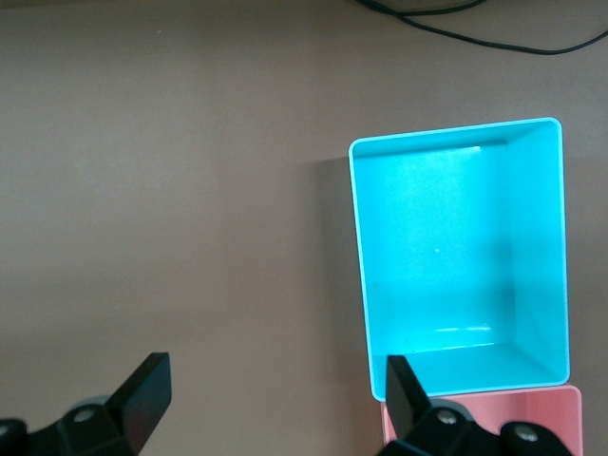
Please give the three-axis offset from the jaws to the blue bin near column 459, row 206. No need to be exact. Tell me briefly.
Looks like 0.23 metres right, 0.05 metres up and 0.36 metres forward.
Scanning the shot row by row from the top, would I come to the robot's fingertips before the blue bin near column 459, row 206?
No.
